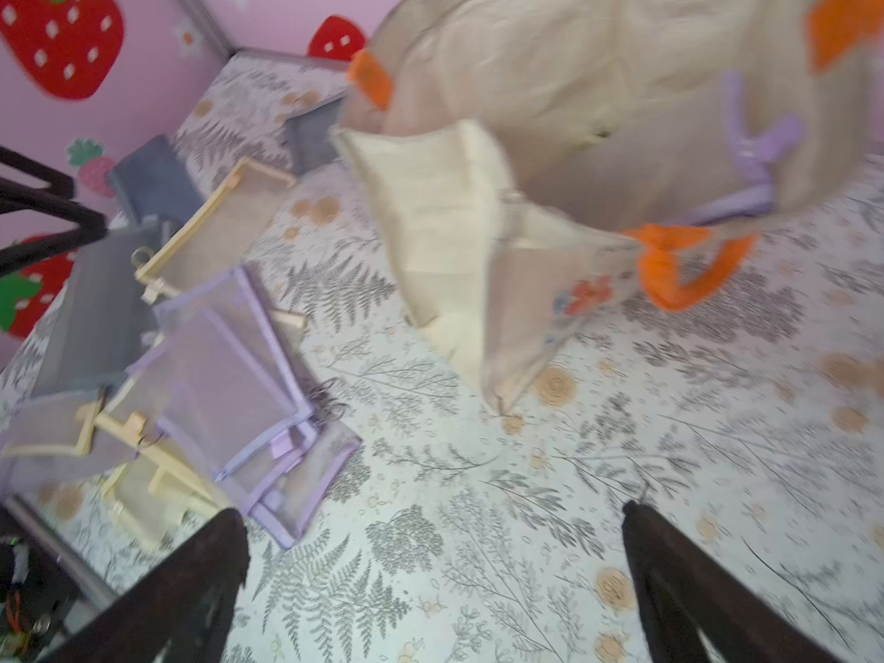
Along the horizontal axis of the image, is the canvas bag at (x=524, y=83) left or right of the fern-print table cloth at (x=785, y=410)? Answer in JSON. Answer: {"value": "left"}
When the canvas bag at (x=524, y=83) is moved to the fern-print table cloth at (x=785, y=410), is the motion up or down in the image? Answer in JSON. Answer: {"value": "down"}
